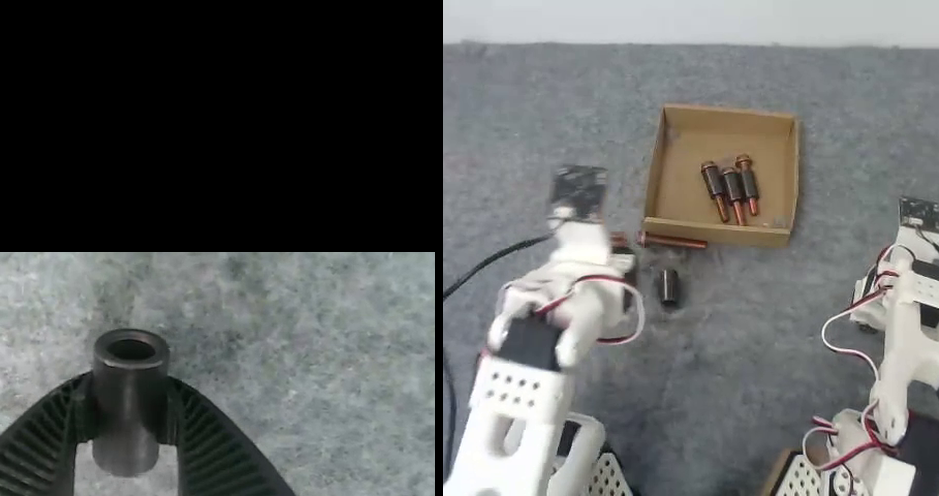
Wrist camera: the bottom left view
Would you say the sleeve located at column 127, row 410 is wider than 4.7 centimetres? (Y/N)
N

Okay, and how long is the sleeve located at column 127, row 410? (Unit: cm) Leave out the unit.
3.9

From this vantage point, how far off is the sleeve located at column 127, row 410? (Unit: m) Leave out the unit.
0.109

